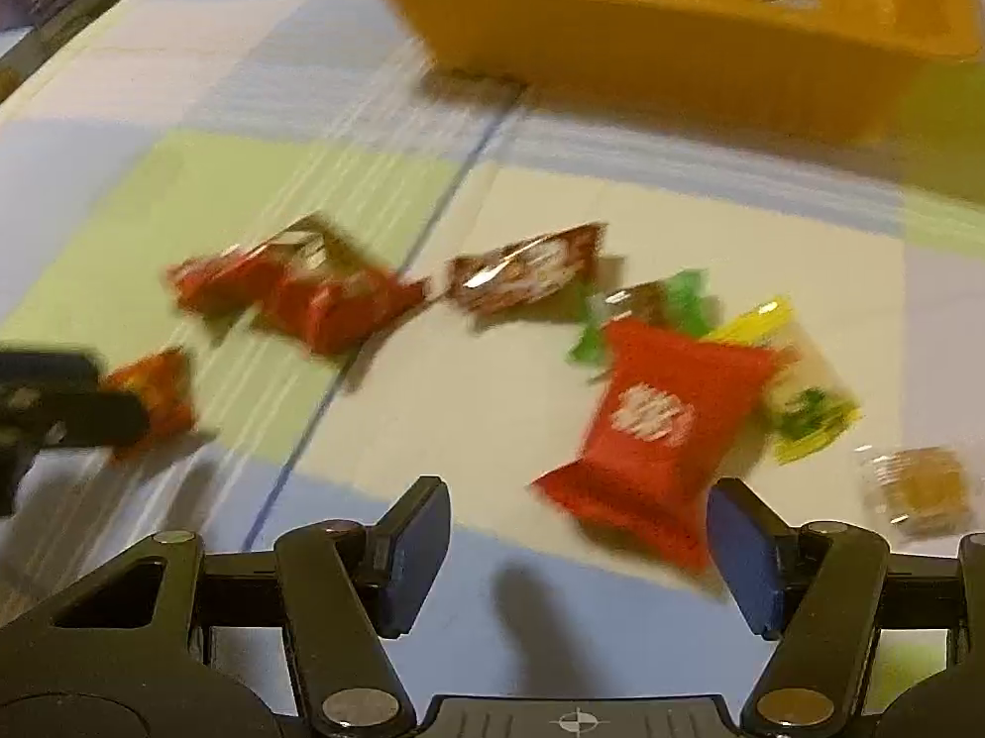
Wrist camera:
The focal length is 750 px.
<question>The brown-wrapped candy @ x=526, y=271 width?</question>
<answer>2.0 cm</answer>
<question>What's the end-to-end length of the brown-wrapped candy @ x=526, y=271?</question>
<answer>5.0 cm</answer>
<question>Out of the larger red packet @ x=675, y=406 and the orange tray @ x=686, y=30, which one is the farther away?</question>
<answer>the orange tray</answer>
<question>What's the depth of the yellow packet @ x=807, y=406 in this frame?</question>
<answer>19.4 cm</answer>
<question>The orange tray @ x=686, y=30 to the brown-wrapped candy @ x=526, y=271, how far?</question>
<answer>11.3 cm</answer>
